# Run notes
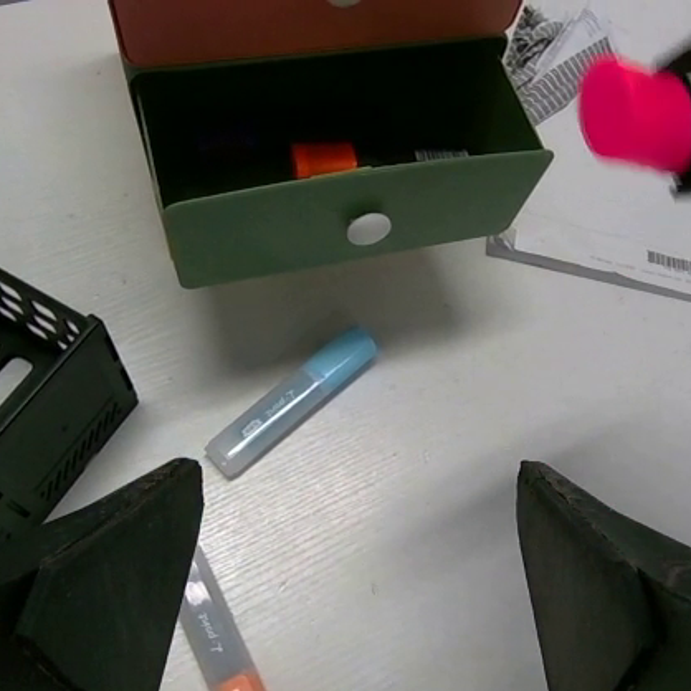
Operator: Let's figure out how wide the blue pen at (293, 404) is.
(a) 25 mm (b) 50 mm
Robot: a
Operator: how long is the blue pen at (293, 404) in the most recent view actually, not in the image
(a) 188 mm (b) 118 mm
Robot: b
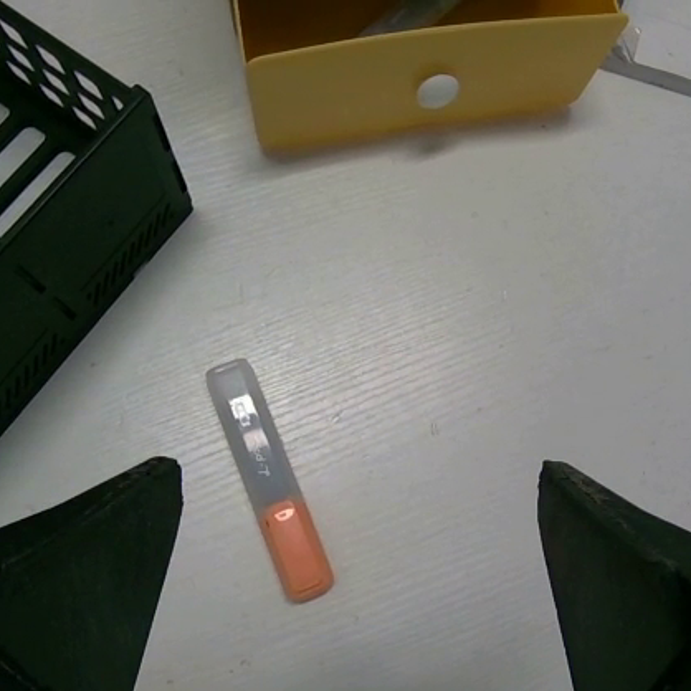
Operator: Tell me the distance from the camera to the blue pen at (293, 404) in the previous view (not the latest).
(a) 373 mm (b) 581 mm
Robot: a
